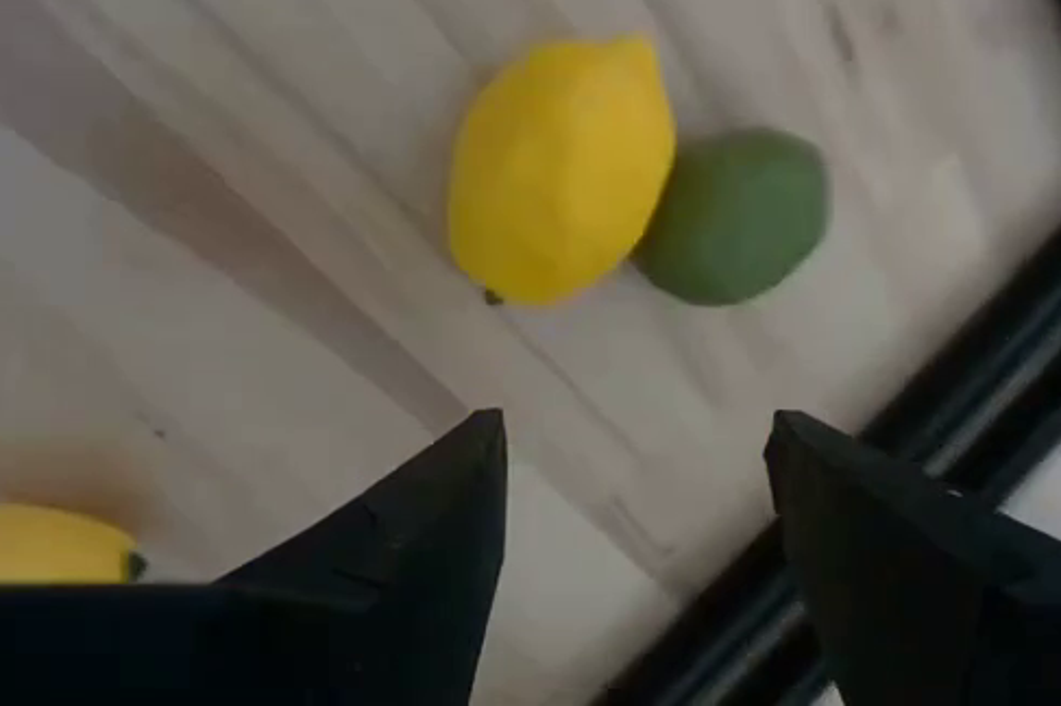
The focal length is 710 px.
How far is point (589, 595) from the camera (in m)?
0.24
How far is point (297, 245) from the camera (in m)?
0.18
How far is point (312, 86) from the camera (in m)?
0.17
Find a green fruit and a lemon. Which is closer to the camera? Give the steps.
Green fruit: at (733, 216), depth ≈ 17.4 cm
Lemon: at (558, 166), depth ≈ 15.2 cm
Comparison: 15.2 < 17.4
Closer to the camera: lemon
